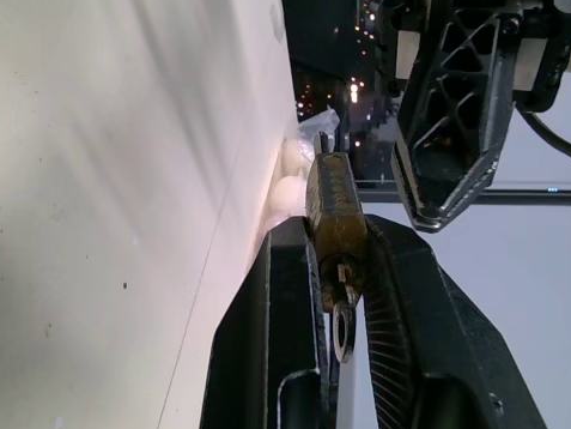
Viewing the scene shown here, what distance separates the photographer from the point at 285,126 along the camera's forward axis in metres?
0.634

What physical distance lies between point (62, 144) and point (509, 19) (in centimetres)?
15.0

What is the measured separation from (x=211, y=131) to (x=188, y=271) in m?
0.105

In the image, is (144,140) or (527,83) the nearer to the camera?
(527,83)

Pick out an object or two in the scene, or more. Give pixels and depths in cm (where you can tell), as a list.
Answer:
- brass padlock (335, 207): 9.2 cm
- small silvery ring (340, 333)

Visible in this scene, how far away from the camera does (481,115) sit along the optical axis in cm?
12.1

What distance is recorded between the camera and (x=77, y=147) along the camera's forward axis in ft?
0.572

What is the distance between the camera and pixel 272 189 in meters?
0.538

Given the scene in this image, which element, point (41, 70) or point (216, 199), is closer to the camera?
point (41, 70)

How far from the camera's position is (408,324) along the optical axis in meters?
0.065

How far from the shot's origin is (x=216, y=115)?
353 millimetres

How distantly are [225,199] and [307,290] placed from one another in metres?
0.312

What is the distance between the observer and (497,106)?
0.127 m

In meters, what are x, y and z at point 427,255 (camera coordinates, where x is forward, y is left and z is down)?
(0.077, -0.023, 0.007)

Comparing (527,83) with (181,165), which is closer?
(527,83)

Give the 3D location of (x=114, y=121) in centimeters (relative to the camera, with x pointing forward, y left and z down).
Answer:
(20.2, 7.5, -4.1)

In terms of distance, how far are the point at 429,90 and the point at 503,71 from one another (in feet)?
0.086

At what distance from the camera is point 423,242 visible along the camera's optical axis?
3.18 inches
